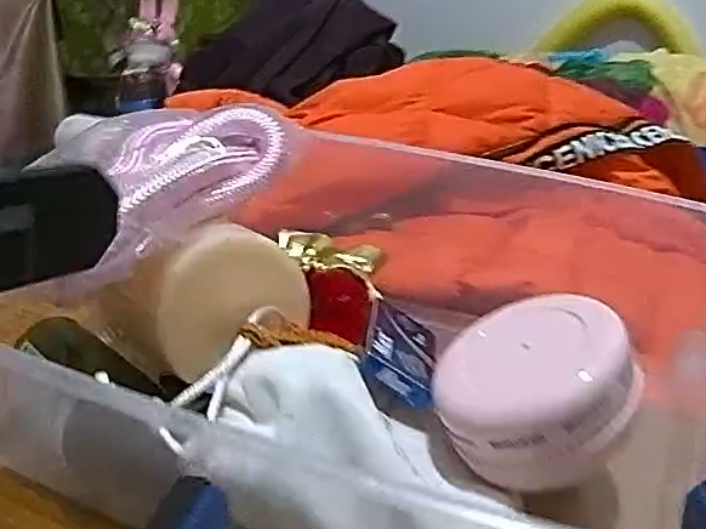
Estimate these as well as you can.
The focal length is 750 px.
Sweeping your eyes across this photo in one direction, from which side, right or left, should you start so that the white cloth pouch is seen before the pink round jar?
left
If you stood beside the camera facing the same way as the lens, which side is the pink round jar on, right or left?
right
